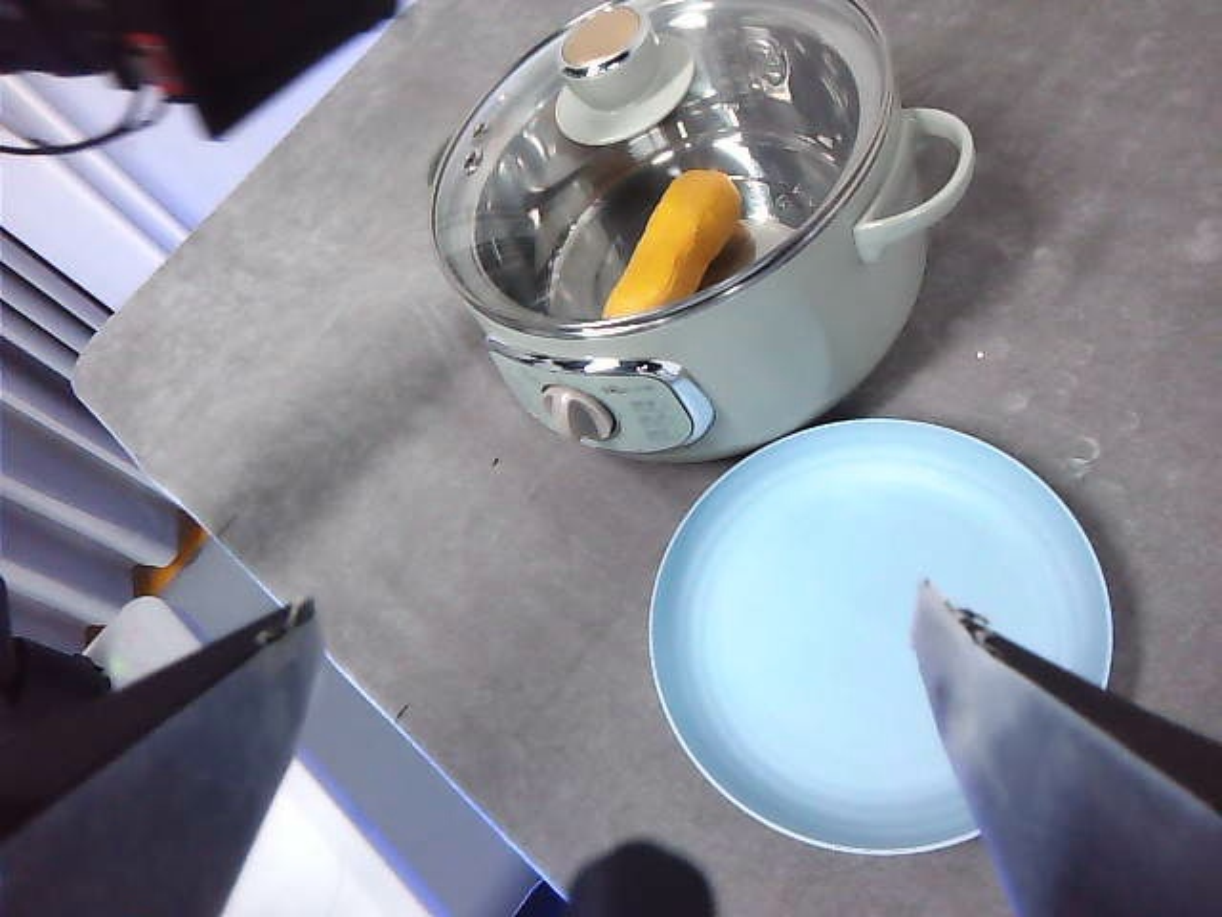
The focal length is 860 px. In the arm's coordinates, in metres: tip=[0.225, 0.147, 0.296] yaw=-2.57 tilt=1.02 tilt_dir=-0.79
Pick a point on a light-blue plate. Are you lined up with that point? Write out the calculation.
Light-blue plate: at (791, 692)
Spot straight below the gripper: (844, 899)
Error right in the image ≈ -0.011 m
Error up in the image ≈ 0.085 m
Image right, in the arm's axes = (cos(yaw), sin(yaw)) = (cos(-2.57), sin(-2.57)) = (-0.841, -0.541)
Image up, in the arm's axes = (-sin(yaw), cos(yaw)) = (0.541, -0.841)
Move = error right · image right + error up · image up = -0.011 · (-0.841, -0.541) + 0.085 · (0.541, -0.841) = (0.055, -0.066) m
Goal = tip + move = (0.225, 0.147) + (0.055, -0.066) = (0.280, 0.081) m
Distance to move = √(0.055² + (-0.066)²) = 0.086 m
Lined up (within 0.02 m)? 0.086 ≥ 0.02, so no
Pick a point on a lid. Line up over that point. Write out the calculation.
Lid: at (766, 94)
Spot straight below the gripper: (844, 899)
Error right in the image ≈ 0.024 m, ignoring height (the point only appears left of the landing spot because of the viewpoint)
Error up in the image ≈ 0.387 m
Image right, in the arm's axes = (cos(yaw), sin(yaw)) = (cos(-2.57), sin(-2.57)) = (-0.841, -0.541)
Image up, in the arm's axes = (-sin(yaw), cos(yaw)) = (0.541, -0.841)
Move = error right · image right + error up · image up = 0.024 · (-0.841, -0.541) + 0.387 · (0.541, -0.841) = (0.189, -0.338) m
Goal = tip + move = (0.225, 0.147) + (0.189, -0.338) = (0.414, -0.191) m
Distance to move = √(0.189² + (-0.338)²) = 0.387 m
Lined up to begin with (within 0.02 m)? 0.387 ≥ 0.02, so no
